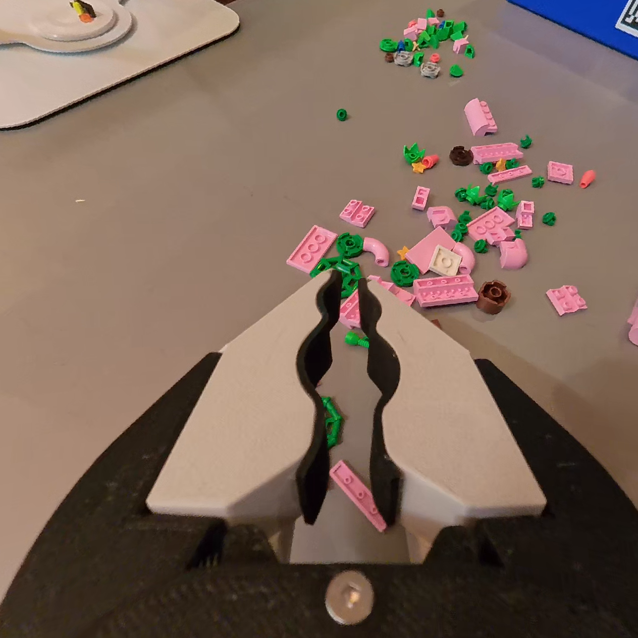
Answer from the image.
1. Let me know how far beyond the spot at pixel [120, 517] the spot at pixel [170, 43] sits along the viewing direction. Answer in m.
0.278
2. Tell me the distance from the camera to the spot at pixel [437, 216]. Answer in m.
0.242
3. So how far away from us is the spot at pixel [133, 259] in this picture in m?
0.237
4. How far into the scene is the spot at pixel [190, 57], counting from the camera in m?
0.341
